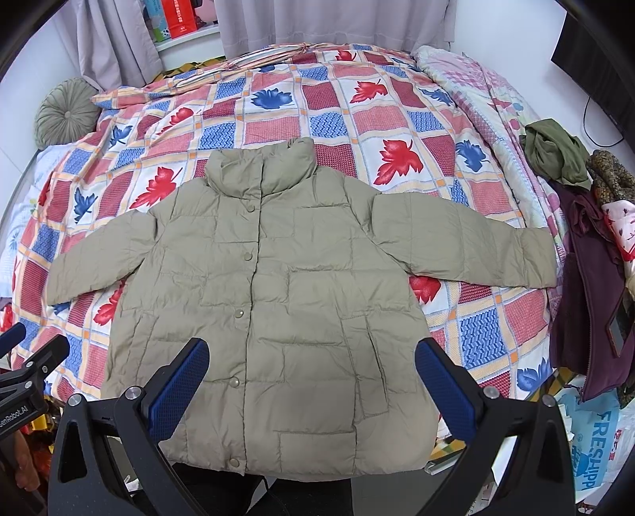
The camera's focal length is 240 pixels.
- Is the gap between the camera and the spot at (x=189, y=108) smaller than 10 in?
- No.
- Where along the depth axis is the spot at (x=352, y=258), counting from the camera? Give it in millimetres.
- Depth: 394 mm.
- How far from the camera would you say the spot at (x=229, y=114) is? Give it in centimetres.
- About 54.6 cm from the camera.
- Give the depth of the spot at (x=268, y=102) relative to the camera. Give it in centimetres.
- Close to 57.2 cm.
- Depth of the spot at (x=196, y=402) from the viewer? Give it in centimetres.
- Roughly 29.1 cm from the viewpoint.
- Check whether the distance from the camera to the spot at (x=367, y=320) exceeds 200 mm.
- Yes.
